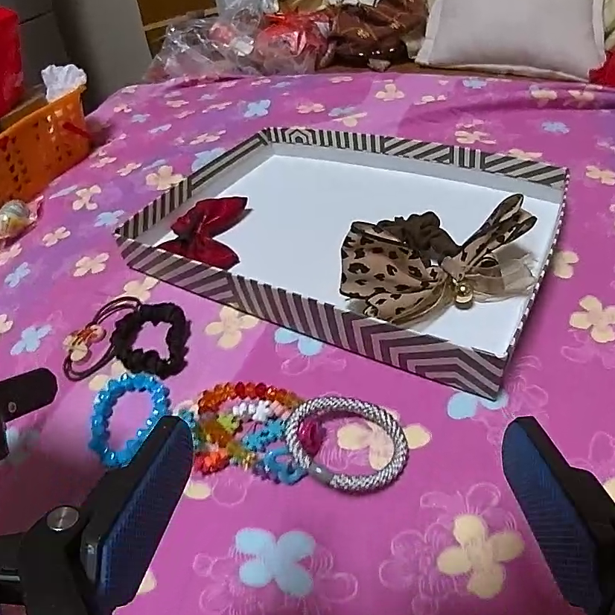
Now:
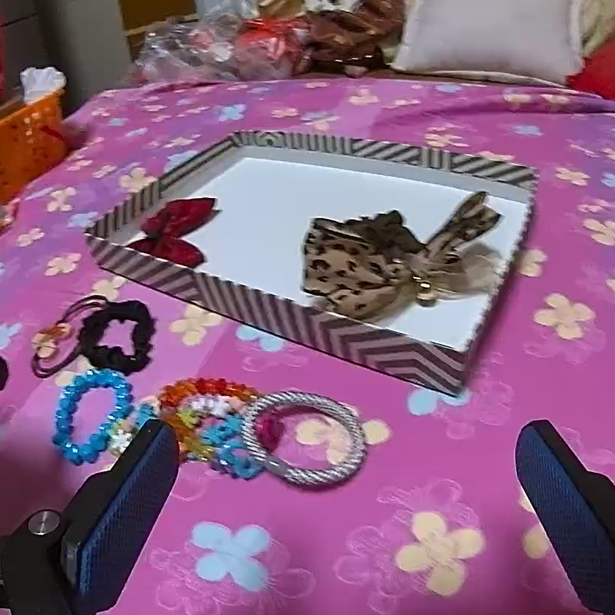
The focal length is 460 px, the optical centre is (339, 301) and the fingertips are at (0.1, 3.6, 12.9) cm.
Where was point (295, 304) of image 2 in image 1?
[336, 308]
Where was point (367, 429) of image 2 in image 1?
[408, 434]
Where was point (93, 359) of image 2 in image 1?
[127, 362]
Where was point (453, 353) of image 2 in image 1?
[492, 358]
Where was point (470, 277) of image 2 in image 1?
[506, 280]
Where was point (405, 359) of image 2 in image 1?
[446, 364]
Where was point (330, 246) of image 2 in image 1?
[369, 249]
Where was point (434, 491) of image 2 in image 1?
[475, 495]
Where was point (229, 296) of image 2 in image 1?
[266, 299]
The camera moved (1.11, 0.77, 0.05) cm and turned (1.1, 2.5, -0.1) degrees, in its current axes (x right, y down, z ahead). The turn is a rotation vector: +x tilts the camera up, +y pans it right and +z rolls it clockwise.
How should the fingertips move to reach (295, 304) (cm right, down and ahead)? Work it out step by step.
Match in image 1: (336, 308)
Lens distortion: small
Without the rotation = (336, 308) rotated by (-1.1, -2.5, 0.1) degrees = (316, 317)
Shift in x = 316 - 295 = 21 px
Pixels from centre = 316 - 339 = -23 px
Depth = (focal length × move right - pixels from centre × move ahead) / shift = (460 × 1.11 - (-23) × 0.05) / 21 = (510.6 - (-1.15)) / 21 = 511.75 / 21 = 24.4 cm
Right of the camera = (x - centre x) × depth / focal length = (295 - 339) × 24.4 / 460 = -2.3 cm
Down from the camera = (y - centre y) × depth / focal length = (304 - 301) × 24.4 / 460 = 0.2 cm
Offset = (right, down, depth) - fingertips = (-2.3, 0.2, 24.4) - (0.1, 3.6, 12.9) = (-2.4, -3.4, 11.5) cm
Between the fingers? no
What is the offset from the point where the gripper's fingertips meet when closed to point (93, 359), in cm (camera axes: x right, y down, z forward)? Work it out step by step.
Match in image 1: (127, 362)
Lens distortion: large, but it mostly cancels out here
Without the rotation = (127, 362) rotated by (-1.1, -2.5, 0.1) degrees = (101, 372)
Shift in y = 372 - 359 = 13 px
Pixels from centre = 372 - 301 = 71 px
Depth = (focal length × move down - pixels from centre × move ahead) / shift = (460 × 0.77 - 71 × 0.05) / 13 = (354.2 - 3.55) / 13 = 350.65 / 13 = 27.0 cm
Right of the camera ≈ -16.2 cm
Down from the camera ≈ 3.8 cm
Offset = (right, down, depth) - fingertips = (-16.2, 3.8, 27.0) - (0.1, 3.6, 12.9) = (-16.3, 0.2, 14.1) cm
Between the fingers? no
